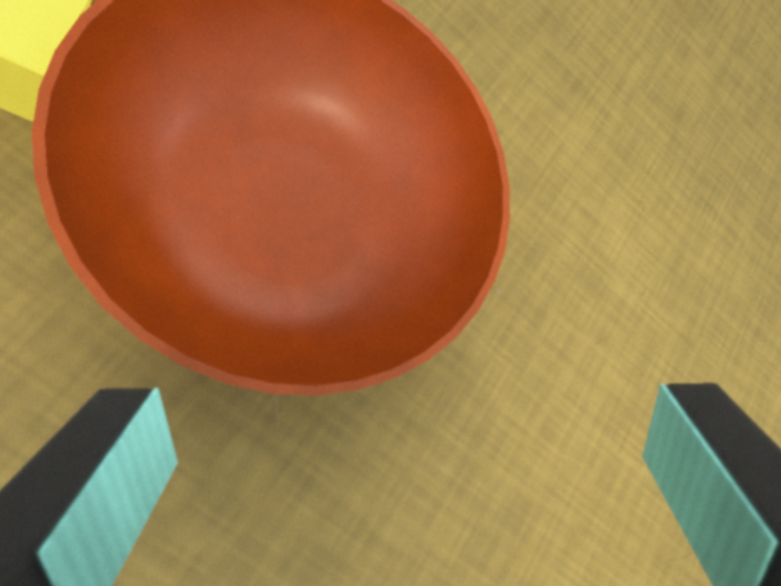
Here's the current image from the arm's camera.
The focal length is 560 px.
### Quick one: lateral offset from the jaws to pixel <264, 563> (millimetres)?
53 mm left

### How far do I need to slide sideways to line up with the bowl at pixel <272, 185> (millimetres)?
53 mm left

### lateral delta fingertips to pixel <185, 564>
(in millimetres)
77 mm left

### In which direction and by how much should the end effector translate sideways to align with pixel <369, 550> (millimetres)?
17 mm left

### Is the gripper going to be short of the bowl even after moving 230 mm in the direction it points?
No

